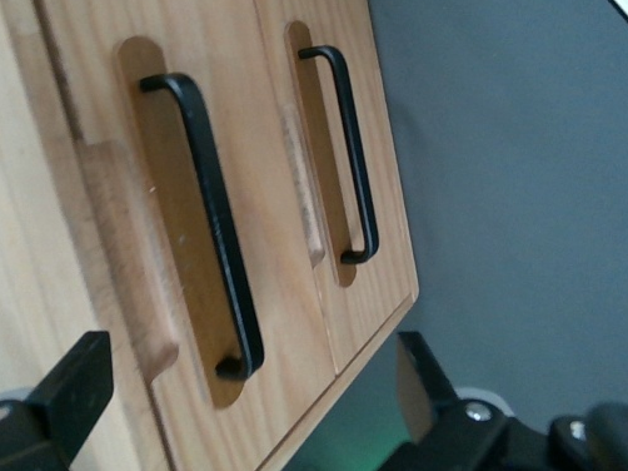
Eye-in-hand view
* **Gripper-view vertical move to the black handle located at (238, 368):** Down.
* **the black handle located at (238, 368) approach depth from fingertips:** 0.099 m.
* **L/R of the black handle located at (238, 368) w.r.t. gripper:** Left.
